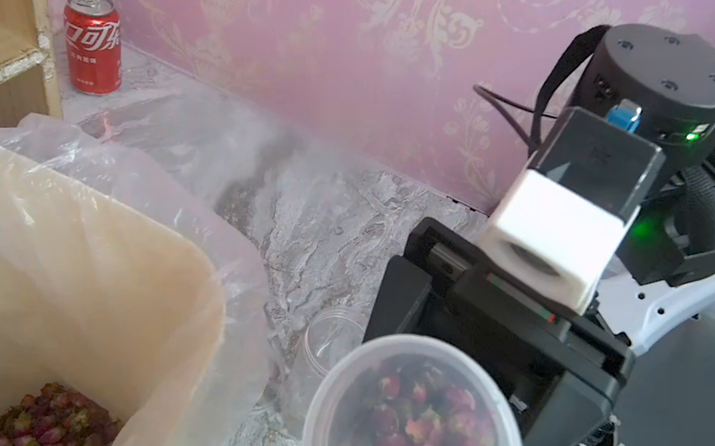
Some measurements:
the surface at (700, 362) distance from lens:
704 mm.
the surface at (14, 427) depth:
367 mm.
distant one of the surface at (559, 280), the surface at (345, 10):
The surface at (345, 10).
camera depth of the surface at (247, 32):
758 mm.
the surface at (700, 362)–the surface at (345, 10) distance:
671 mm.
